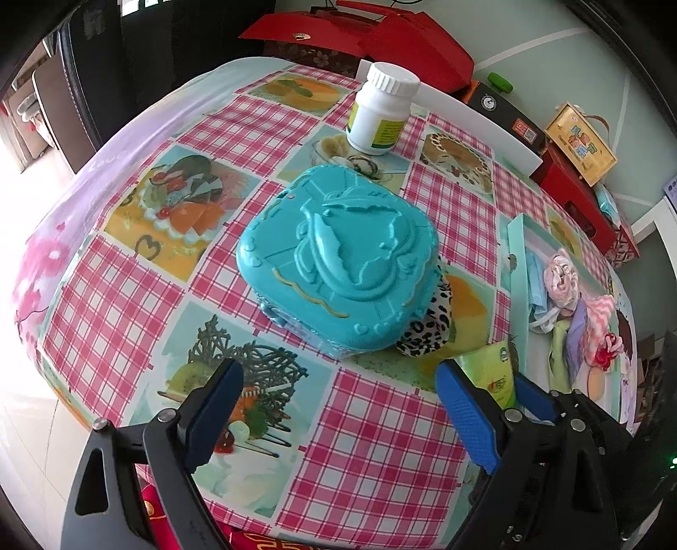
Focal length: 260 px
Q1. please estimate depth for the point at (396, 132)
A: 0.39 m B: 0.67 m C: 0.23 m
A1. C: 0.23 m

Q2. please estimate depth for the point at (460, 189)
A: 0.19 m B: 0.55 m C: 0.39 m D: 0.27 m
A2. D: 0.27 m

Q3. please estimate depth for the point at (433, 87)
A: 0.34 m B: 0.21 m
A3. A: 0.34 m

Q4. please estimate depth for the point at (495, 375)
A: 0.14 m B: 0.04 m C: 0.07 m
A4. A: 0.14 m

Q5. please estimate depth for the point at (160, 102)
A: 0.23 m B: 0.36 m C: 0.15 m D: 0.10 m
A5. A: 0.23 m

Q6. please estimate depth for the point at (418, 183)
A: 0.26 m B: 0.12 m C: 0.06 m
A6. A: 0.26 m

